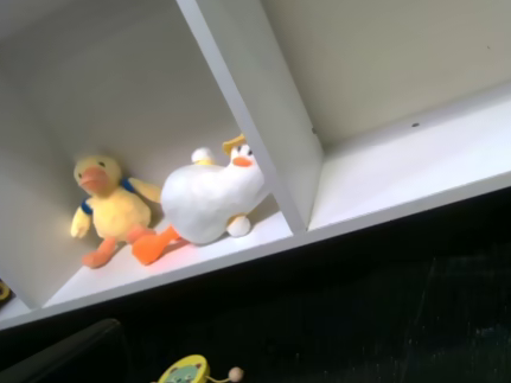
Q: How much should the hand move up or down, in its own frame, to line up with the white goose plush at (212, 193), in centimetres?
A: 7.3 cm down
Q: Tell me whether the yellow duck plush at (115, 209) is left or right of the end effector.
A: left
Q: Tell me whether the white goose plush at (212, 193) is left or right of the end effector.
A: left
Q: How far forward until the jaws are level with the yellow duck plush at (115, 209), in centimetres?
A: around 32.1 cm
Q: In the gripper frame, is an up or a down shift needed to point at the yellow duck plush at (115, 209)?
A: down
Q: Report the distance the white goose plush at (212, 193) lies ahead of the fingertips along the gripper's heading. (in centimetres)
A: around 23.9 cm
